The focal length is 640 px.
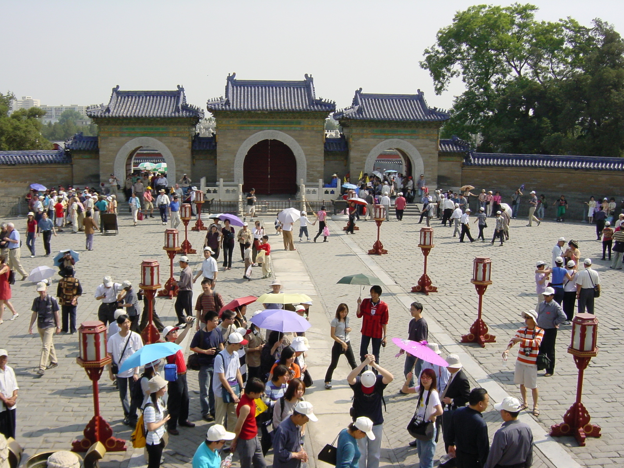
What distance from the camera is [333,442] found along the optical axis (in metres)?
6.58

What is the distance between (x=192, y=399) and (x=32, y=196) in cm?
2067

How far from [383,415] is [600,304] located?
809cm

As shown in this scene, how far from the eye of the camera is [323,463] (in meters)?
7.58

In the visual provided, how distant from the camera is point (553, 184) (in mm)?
32438

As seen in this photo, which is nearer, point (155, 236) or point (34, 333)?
point (34, 333)

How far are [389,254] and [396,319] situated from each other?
7.23m

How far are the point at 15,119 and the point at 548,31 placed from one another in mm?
34515

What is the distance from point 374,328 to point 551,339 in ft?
9.58

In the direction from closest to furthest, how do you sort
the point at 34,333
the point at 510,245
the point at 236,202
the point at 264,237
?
1. the point at 34,333
2. the point at 264,237
3. the point at 510,245
4. the point at 236,202

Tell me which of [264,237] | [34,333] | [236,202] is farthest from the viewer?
[236,202]

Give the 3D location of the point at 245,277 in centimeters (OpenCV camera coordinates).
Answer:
(-176, 114, 1675)

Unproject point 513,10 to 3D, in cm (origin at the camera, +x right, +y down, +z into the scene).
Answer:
(1279, -1418, 4050)

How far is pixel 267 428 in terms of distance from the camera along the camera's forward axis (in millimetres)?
7852

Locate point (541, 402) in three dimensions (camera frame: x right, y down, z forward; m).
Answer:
(3.32, 2.44, 9.23)

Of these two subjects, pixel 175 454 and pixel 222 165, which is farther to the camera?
pixel 222 165

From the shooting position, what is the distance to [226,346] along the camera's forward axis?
8047mm

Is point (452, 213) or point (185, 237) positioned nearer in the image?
point (185, 237)

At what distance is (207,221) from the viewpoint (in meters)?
27.5

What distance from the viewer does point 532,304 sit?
14.4 metres

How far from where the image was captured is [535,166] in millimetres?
32656

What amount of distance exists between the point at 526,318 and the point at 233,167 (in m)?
24.9

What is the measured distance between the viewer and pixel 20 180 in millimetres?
31281
